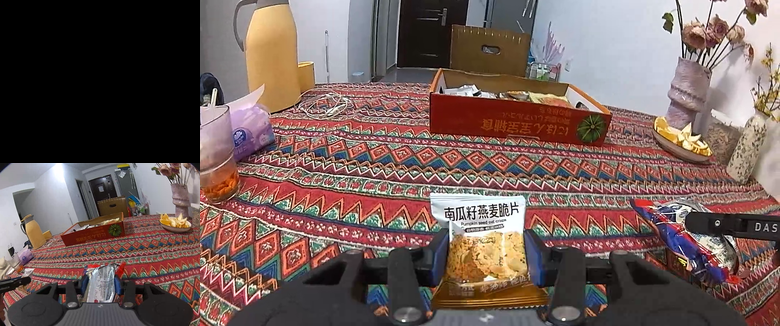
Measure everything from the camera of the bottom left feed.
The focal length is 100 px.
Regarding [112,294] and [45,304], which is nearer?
[45,304]

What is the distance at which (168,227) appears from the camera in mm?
330

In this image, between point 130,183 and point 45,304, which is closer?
point 45,304

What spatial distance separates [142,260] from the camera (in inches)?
9.77

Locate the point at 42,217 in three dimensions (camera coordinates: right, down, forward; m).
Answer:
(-2.241, -1.113, 3.119)

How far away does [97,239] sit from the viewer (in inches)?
17.71

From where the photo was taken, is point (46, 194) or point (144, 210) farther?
point (46, 194)

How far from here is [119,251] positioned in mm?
320

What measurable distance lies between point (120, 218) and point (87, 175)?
4.826m

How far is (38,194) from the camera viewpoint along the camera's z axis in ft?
8.671

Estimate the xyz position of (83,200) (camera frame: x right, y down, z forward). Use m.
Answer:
(-0.651, -1.832, 3.599)

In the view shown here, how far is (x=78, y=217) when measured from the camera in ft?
9.785

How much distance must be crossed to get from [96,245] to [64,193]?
9.521 ft

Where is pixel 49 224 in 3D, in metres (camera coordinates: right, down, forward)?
(-1.926, -0.803, 3.223)

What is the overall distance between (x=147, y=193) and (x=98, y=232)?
5.799 feet

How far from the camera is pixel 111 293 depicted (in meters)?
0.101

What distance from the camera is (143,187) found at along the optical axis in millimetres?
1730

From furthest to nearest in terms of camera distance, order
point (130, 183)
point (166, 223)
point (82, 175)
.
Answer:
point (82, 175) → point (130, 183) → point (166, 223)

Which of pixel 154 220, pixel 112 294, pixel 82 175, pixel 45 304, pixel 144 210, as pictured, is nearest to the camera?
pixel 45 304

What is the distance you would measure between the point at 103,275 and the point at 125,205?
123.0cm

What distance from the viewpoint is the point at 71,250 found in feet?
1.461

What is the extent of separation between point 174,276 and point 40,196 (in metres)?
3.914

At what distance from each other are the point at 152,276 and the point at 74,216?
3.024 meters
